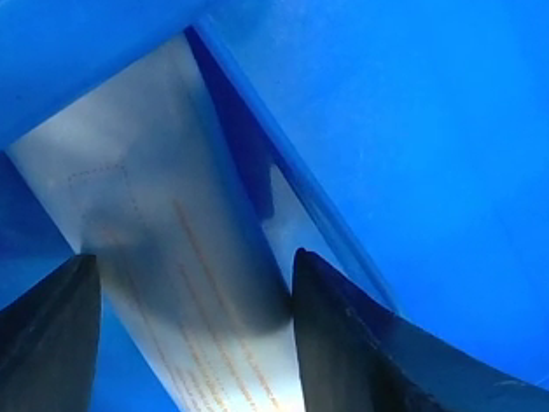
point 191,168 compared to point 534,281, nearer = point 191,168
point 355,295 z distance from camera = 11.4 centimetres
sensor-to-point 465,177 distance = 17.4 centimetres
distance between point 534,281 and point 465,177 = 4.4 centimetres
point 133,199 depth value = 12.2 centimetres
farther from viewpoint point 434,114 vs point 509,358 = point 509,358
